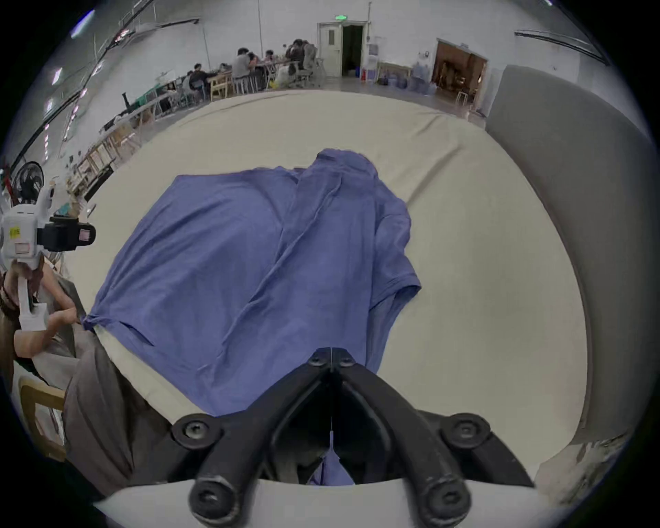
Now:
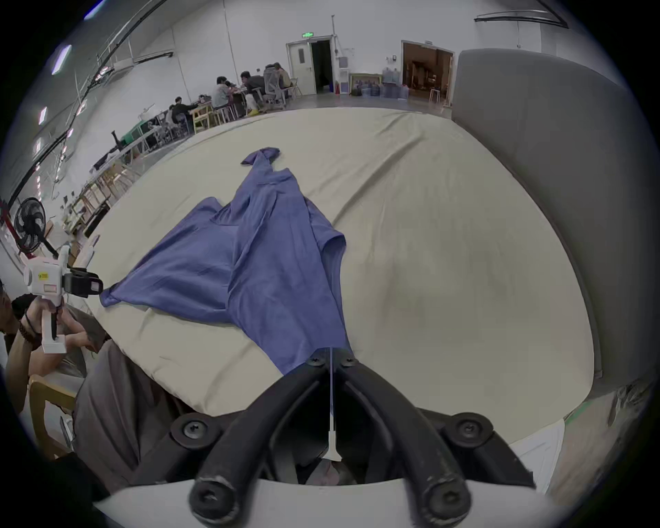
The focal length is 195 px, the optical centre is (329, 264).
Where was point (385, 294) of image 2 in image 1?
[421, 347]
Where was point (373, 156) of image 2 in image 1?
[412, 161]
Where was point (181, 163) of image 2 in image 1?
[190, 133]
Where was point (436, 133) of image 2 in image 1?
[472, 144]
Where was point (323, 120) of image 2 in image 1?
[354, 106]
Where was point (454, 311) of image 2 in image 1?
[483, 369]
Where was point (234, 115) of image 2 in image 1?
[254, 87]
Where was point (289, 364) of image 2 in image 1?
hidden
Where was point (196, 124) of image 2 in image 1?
[213, 92]
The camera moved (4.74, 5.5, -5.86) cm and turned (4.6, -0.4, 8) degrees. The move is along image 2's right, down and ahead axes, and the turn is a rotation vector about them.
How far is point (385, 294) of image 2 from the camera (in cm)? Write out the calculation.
Same point in image 1: (421, 347)
Lens distortion: too large to triangulate
Depth ≈ 24.2 cm
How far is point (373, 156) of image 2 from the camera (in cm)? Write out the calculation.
Same point in image 1: (412, 161)
Lens distortion: too large to triangulate
Depth ≈ 47.3 cm
